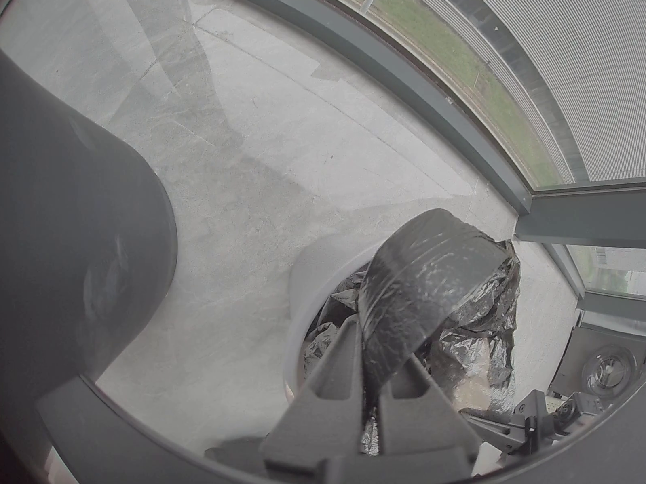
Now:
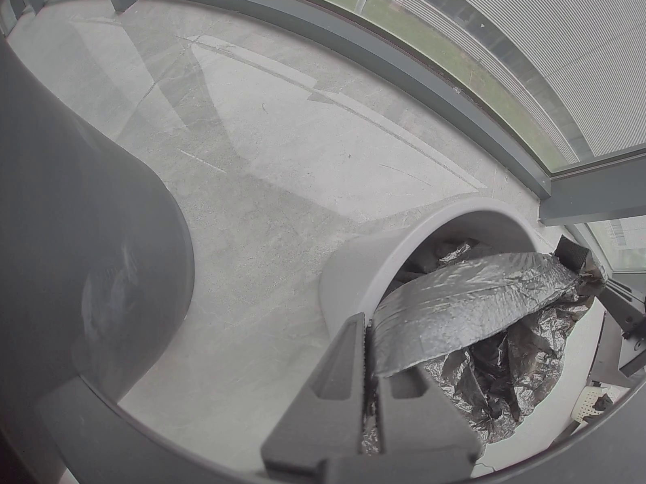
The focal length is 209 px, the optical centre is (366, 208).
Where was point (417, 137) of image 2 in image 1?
[401, 144]
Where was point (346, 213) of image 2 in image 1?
[322, 212]
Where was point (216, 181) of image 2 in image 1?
[202, 170]
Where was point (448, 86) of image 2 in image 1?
[441, 95]
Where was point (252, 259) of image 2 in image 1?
[231, 247]
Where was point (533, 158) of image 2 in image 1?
[517, 175]
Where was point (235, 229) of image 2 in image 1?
[217, 217]
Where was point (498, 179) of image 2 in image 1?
[478, 192]
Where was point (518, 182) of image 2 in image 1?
[498, 196]
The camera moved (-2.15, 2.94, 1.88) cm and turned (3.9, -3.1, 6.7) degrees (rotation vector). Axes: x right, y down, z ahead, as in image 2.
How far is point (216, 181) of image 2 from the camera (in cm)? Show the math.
Same point in image 1: (202, 170)
Lens distortion: too large to triangulate
Depth by eye ≈ 27.3 cm
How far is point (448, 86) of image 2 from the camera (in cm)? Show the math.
Same point in image 1: (441, 95)
Lens distortion: too large to triangulate
Depth by eye ≈ 41.1 cm
